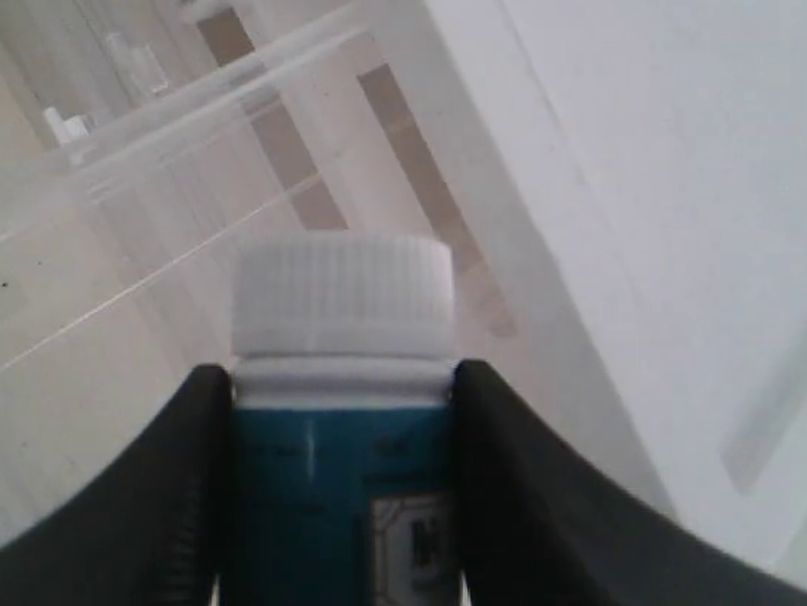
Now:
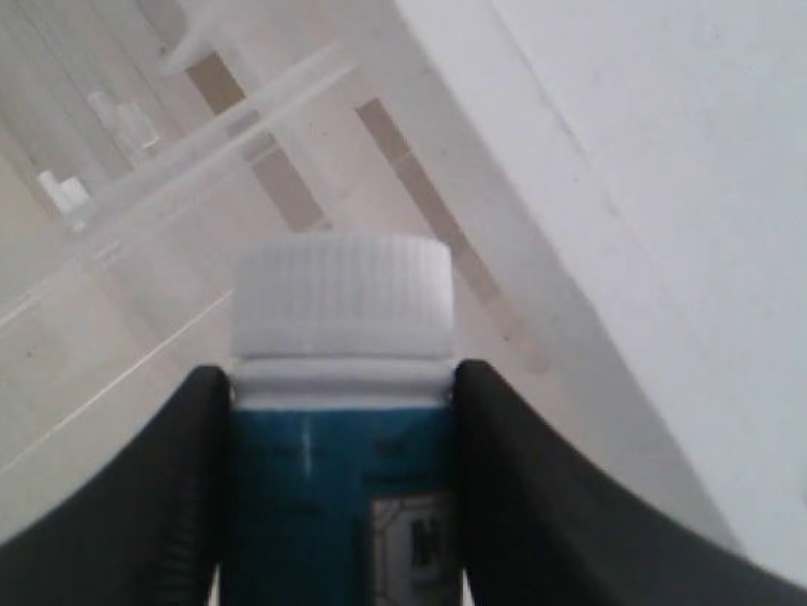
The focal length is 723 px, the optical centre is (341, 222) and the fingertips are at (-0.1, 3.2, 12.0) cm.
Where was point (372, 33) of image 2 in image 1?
[386, 1]
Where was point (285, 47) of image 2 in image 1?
[300, 7]
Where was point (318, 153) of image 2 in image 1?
[317, 112]
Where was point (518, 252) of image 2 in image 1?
[501, 221]
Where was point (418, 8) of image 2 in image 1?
out of view
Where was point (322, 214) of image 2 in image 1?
[315, 170]
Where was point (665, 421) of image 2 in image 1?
[622, 397]
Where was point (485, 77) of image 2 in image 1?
[484, 52]
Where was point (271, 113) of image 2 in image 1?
[277, 67]
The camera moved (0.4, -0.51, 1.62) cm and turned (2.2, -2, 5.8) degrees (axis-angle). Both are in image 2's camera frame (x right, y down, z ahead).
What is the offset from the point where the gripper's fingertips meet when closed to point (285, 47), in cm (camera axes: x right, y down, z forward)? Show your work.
In image 1: (300, 7)
Lens distortion: small
With the camera's turn undone = (300, 7) rotated by (-2.2, 2, -5.8) degrees = (306, 41)
Shift in x = 306 - 285 = 21 px
Pixels from centre = 306 - 341 = -35 px
Depth = (focal length * move right - pixels from centre * move ahead) / shift = (723 * 0.4 - (-35) * 1.62) / 21 = (289.2 - (-56.7)) / 21 = 345.9 / 21 = 16.5 cm
Right of the camera = (x - centre x) * depth / focal length = (285 - 341) * 16.5 / 723 = -1.3 cm
Down from the camera = (y - centre y) * depth / focal length = (47 - 222) * 16.5 / 723 = -4.0 cm
From the fingertips = (right, down, depth) - fingertips = (-1.3, -4.0, 16.5) - (-0.1, 3.2, 12.0) = (-1.2, -7.2, 4.5) cm
Between the fingers? no
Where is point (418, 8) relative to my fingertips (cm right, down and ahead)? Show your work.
In image 1: out of view, so can't triangulate
Depth by eye ≈ 12.3 cm
Right of the camera = (x - centre x) * depth / focal length = (418 - 341) * 12.3 / 723 = 1.3 cm
Down from the camera = (y - centre y) * depth / focal length = (8 - 222) * 12.3 / 723 = -3.6 cm
From the fingertips = (right, down, depth) - fingertips = (1.3, -3.6, 12.3) - (-0.1, 3.2, 12.0) = (1.4, -6.8, 0.3) cm
Between the fingers? no
